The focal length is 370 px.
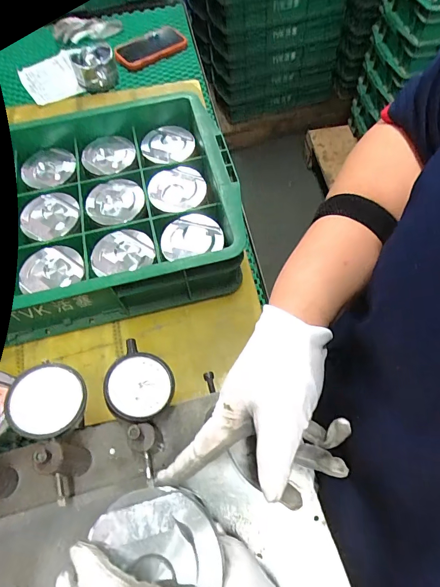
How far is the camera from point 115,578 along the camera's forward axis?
7.62 inches

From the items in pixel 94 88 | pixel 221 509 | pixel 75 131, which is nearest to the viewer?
pixel 221 509

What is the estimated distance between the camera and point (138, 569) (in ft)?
0.712

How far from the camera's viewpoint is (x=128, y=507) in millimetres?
232

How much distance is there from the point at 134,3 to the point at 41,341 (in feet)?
4.381

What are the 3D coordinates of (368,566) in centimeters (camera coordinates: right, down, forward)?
(9.2, 17.0, 22.9)

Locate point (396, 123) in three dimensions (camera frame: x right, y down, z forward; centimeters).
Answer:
(14.1, -13.5, 29.3)

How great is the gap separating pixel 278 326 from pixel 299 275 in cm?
4.3

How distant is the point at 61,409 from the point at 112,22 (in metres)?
1.094

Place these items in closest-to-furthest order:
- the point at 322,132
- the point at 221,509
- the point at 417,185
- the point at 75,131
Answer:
the point at 417,185 → the point at 221,509 → the point at 75,131 → the point at 322,132

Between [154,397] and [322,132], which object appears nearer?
[154,397]

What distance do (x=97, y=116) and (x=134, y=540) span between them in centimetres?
59.4

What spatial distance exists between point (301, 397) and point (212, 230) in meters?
0.323

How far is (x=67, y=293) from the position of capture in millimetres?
433

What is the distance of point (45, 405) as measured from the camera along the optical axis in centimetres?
27.3

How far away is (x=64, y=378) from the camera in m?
0.285

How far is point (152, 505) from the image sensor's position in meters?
0.231

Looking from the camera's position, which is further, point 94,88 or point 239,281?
point 94,88

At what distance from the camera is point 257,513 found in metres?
0.271

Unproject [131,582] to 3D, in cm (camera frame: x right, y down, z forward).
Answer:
(-4.7, 15.3, 19.5)

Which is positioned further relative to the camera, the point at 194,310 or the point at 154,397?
the point at 194,310

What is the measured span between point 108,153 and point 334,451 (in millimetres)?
546

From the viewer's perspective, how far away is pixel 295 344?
9.34 inches
